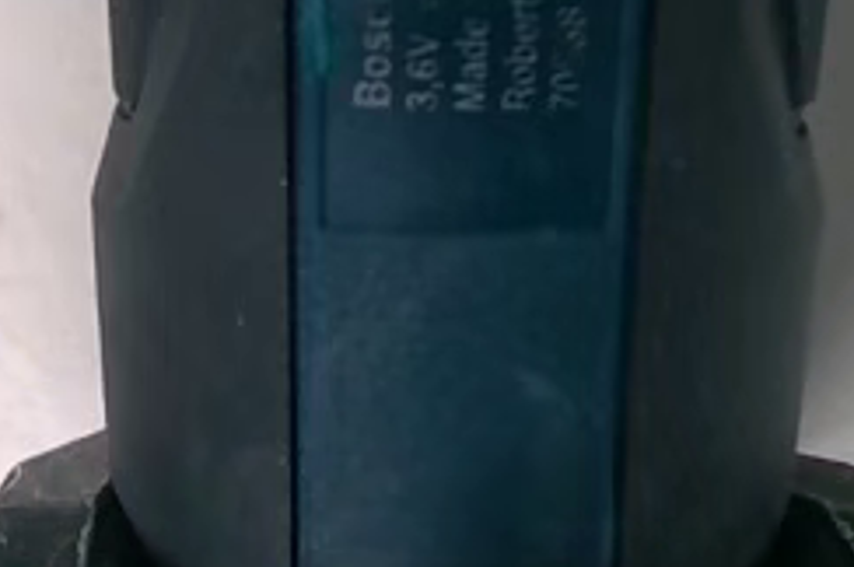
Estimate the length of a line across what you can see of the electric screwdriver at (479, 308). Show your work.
Real span: about 3.7 cm
Edges: (103, 308), (806, 308)
Span in pixels = 806 - 103 = 703 px
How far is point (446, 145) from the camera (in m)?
0.062
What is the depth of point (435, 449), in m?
0.066
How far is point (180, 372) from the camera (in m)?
0.070
